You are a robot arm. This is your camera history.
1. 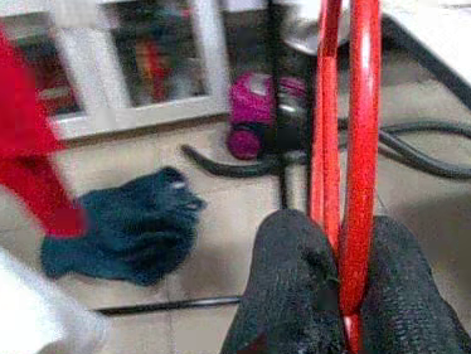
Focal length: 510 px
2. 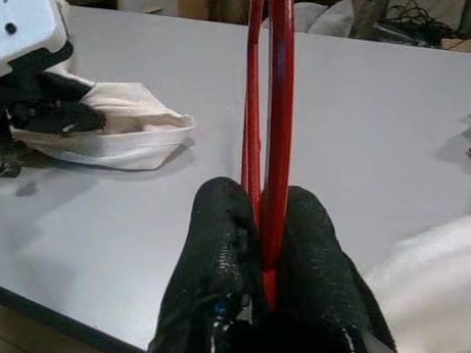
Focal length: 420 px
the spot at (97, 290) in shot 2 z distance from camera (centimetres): 21.6
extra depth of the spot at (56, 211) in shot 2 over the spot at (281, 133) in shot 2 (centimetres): 20.0
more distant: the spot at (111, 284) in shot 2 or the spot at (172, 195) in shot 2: spot at (172, 195) in shot 2
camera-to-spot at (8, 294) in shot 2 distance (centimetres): 21.5
